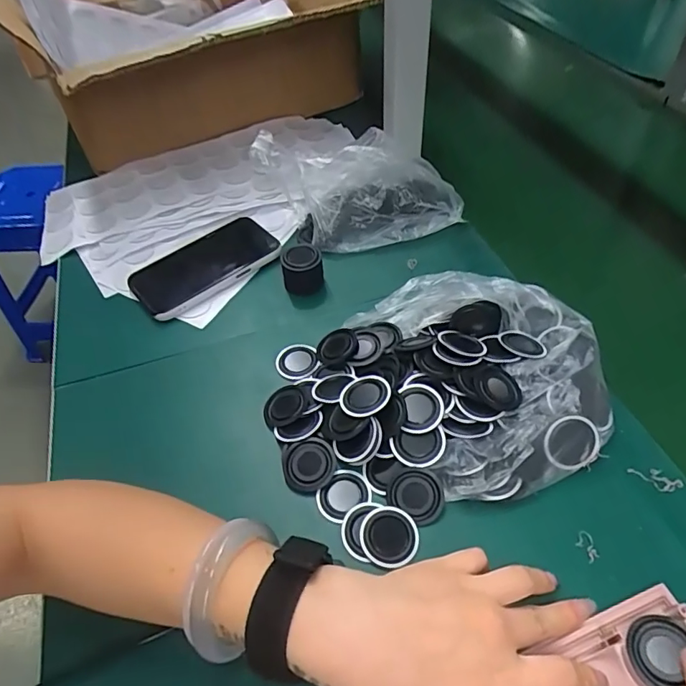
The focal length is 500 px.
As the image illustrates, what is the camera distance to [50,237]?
1.948 ft

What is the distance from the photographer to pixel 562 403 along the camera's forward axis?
36.2cm

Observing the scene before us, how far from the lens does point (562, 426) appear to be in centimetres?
35.0

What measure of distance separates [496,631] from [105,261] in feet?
1.615

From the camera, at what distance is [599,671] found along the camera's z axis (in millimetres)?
275

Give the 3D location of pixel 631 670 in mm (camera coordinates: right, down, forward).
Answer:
(160, 182, 275)

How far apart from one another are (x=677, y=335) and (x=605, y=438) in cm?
21.9

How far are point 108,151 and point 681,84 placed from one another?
2.653 feet

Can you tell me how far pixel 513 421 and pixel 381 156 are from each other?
29.3cm

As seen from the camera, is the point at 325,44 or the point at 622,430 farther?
the point at 325,44

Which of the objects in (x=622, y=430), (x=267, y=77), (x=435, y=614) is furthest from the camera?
(x=267, y=77)

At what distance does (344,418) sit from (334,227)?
0.759ft

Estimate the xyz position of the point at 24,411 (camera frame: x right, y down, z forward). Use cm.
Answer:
(-100.7, 21.7, 157.1)

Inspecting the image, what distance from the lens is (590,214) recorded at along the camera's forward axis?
0.692 m

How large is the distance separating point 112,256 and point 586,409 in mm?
483

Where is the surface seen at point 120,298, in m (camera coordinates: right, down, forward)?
(-0.228, -0.045, 0.507)

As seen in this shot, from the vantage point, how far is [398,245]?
529 mm

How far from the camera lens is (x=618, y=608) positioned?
0.977 feet

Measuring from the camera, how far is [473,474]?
345 mm

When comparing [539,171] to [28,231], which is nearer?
[539,171]

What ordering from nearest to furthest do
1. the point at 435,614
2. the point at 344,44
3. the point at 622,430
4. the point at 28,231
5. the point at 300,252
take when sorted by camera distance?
the point at 435,614 → the point at 622,430 → the point at 300,252 → the point at 344,44 → the point at 28,231

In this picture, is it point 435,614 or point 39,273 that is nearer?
point 435,614

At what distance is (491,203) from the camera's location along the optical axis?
0.674 m
